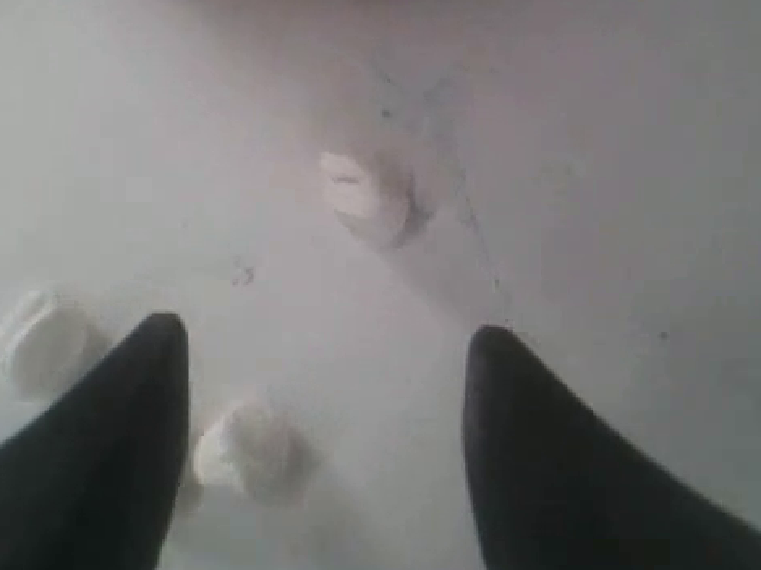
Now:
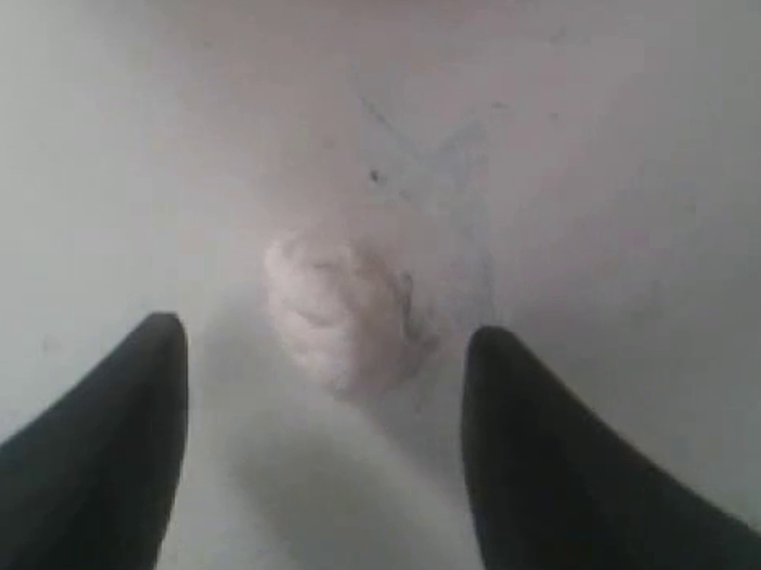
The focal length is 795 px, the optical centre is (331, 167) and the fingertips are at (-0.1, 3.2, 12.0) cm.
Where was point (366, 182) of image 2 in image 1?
[380, 117]
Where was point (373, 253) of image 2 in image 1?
[386, 158]
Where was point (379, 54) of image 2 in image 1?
[386, 42]
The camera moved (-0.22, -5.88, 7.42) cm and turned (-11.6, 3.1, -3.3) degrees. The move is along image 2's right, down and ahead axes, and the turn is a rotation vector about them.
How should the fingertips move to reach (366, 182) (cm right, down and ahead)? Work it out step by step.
In image 1: (380, 117)
Lens distortion: small
Corrected for the turn = (380, 117) rotated by (11.6, -3.1, 3.3) degrees = (345, -47)
Shift in y = -47 − 182 = -229 px
Pixels from centre = -47 − 167 = -214 px
Depth = (focal length × move down − pixels from centre × move ahead) ÷ shift = (795 × (-5.88) − (-214) × 7.42) ÷ (-229) = (-4674.6 − (-1587.88)) ÷ (-229) = -3086.72 ÷ (-229) = 13.5 cm
Right of the camera = (x − centre x) × depth ÷ focal length = (366 − 331) × 13.5 ÷ 795 = 0.6 cm
Down from the camera = (y − centre y) × depth ÷ focal length = (182 − 167) × 13.5 ÷ 795 = 0.3 cm
From the fingertips = (right, down, depth) − fingertips = (0.6, 0.3, 13.5) − (-0.1, 3.2, 12.0) = (0.7, -2.9, 1.5) cm
Between the fingers? no
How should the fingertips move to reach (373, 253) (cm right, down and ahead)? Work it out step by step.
In image 1: (386, 158)
Lens distortion: small
Corrected for the turn = (386, 158) rotated by (11.6, -3.1, 3.3) degrees = (349, -3)
Shift in y = -3 − 253 = -256 px
Pixels from centre = -3 − 167 = -170 px
Depth = (focal length × move down − pixels from centre × move ahead) ÷ shift = (795 × (-5.88) − (-170) × 7.42) ÷ (-256) = (-4674.6 − (-1261.4)) ÷ (-256) = -3413.2 ÷ (-256) = 13.3 cm
Right of the camera = (x − centre x) × depth ÷ focal length = (373 − 331) × 13.3 ÷ 795 = 0.7 cm
Down from the camera = (y − centre y) × depth ÷ focal length = (253 − 167) × 13.3 ÷ 795 = 1.4 cm
From the fingertips = (right, down, depth) − fingertips = (0.7, 1.4, 13.3) − (-0.1, 3.2, 12.0) = (0.8, -1.8, 1.3) cm
Between the fingers? no
